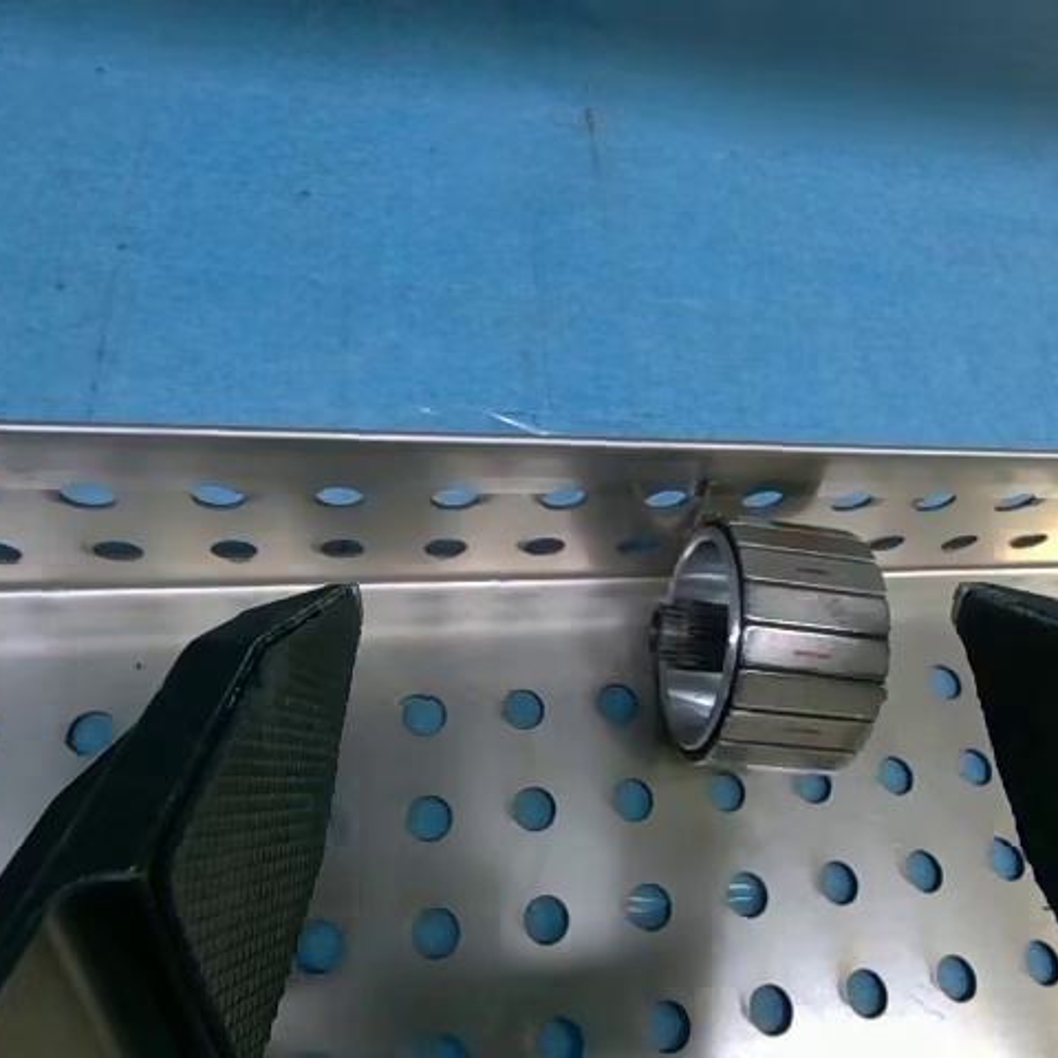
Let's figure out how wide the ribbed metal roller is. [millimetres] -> ~33 mm.
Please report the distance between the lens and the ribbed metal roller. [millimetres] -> ~108 mm.
